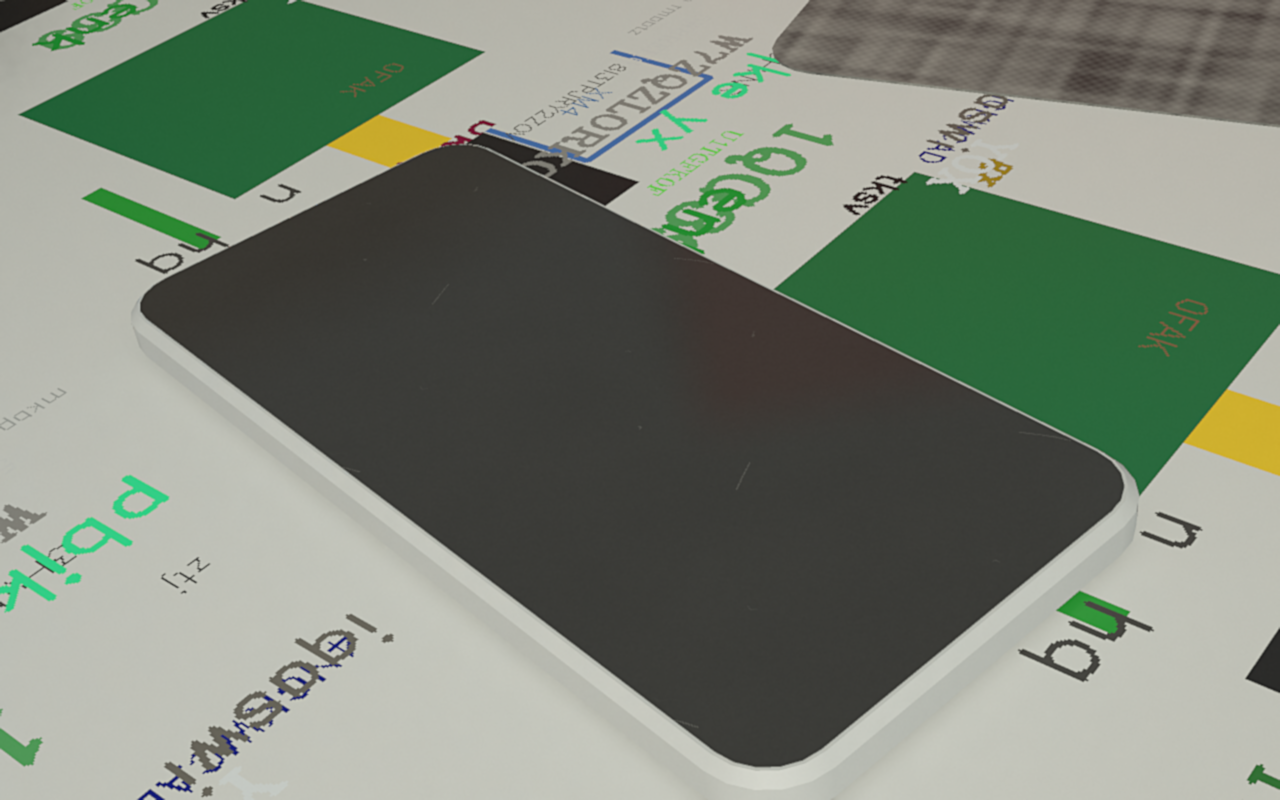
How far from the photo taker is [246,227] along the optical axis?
0.319 metres

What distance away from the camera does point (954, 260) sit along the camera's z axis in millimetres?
285

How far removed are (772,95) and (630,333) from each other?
0.097m

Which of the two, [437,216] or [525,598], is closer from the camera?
[525,598]

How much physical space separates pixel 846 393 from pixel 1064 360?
0.039 m

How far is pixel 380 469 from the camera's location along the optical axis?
242 millimetres

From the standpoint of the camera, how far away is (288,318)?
277 millimetres

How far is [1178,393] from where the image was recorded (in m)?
0.251

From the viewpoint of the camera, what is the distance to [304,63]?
1.230 feet

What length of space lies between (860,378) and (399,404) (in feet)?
0.227

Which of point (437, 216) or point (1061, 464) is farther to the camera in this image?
point (437, 216)

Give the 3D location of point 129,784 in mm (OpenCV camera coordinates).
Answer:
(-64, 48, 210)

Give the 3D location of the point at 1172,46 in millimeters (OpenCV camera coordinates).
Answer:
(107, -71, 338)

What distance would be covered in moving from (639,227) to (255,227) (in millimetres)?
79

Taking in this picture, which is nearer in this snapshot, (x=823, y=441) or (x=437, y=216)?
(x=823, y=441)

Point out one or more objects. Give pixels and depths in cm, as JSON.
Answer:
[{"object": "phone", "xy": [645, 464], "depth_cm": 23.7}]

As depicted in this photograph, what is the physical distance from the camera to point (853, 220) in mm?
299

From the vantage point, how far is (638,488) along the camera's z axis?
0.233 meters
